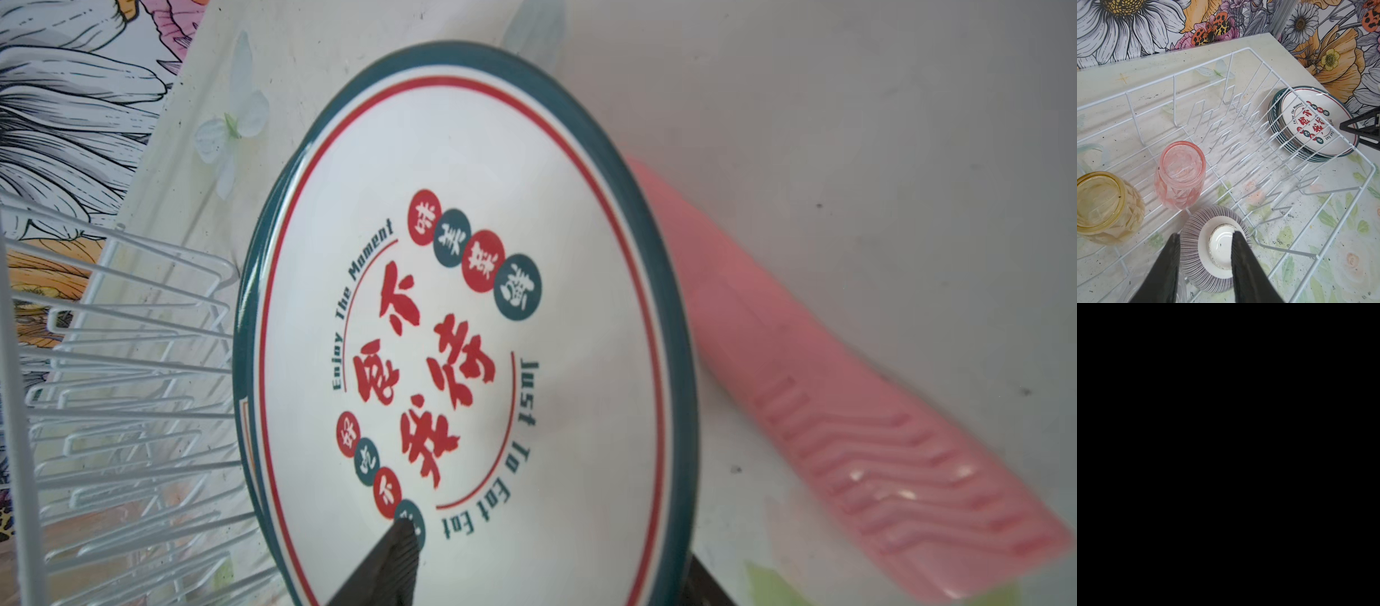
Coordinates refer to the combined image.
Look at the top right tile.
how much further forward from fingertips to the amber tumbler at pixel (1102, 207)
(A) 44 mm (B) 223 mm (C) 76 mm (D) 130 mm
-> (C) 76 mm
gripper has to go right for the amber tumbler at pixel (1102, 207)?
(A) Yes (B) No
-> (B) No
